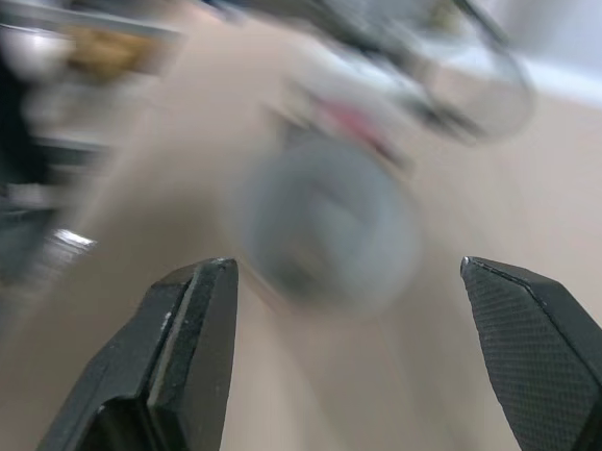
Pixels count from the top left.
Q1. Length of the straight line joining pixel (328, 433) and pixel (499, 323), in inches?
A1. 6.4 inches.

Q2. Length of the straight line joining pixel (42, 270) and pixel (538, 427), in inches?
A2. 10.3 inches.

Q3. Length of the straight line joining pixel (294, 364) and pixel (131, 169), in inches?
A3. 7.4 inches.

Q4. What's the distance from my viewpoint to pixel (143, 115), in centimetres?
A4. 35.2 centimetres.

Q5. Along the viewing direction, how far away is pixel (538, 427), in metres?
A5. 0.069 metres.

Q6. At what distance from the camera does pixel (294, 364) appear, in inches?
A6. 9.3 inches.

